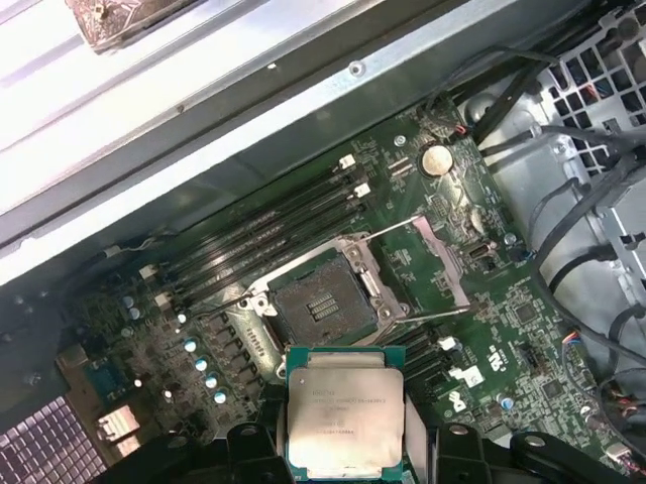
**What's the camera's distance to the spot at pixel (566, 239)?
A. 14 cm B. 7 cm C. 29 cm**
C

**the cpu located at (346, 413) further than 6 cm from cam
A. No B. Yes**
B

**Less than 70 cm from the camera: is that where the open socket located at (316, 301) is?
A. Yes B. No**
A

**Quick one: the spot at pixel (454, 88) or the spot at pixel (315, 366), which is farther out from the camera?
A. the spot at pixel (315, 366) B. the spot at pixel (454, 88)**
B

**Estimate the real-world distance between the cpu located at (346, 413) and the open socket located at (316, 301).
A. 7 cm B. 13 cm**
B

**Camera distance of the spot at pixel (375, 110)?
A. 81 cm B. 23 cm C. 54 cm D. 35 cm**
B

